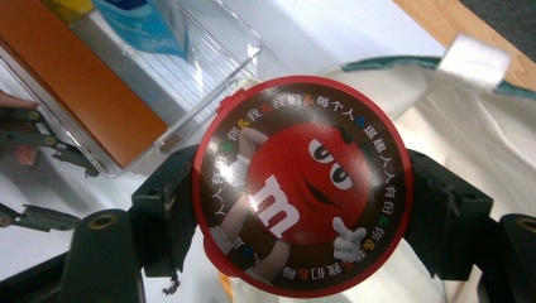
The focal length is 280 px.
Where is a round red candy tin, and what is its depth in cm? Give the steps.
Position in the image: (304, 182)
Endpoints: (194, 186), (411, 186)
Size in the image = 411 − 194 = 217 px
Real size ≈ 6.6 cm
Depth = focal length × real size / size in the image = 280 × 6.6 / 217 = 8.5 cm
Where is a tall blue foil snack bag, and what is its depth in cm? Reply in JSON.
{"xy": [146, 22], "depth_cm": 22.6}
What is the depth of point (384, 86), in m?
0.19
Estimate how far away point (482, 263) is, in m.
0.07
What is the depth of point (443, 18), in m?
0.34
